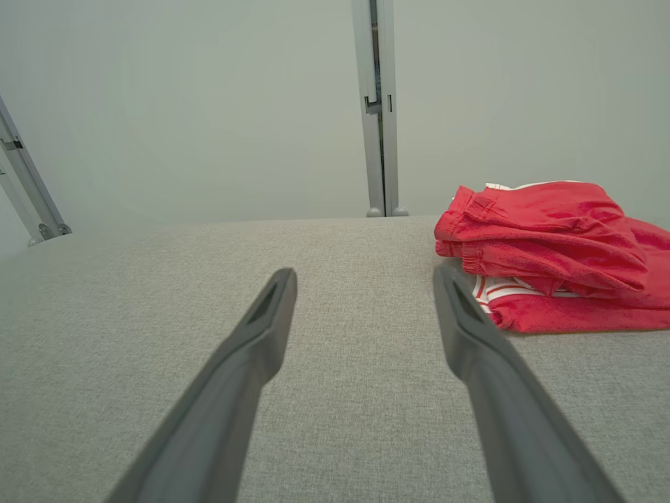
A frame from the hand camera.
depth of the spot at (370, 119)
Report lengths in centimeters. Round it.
79 cm

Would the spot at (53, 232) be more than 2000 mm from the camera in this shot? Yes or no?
no

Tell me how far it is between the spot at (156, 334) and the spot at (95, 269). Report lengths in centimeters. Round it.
21 cm

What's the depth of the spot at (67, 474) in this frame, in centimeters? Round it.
23 cm

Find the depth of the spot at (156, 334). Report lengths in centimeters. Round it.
33 cm

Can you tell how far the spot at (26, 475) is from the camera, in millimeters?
236 mm

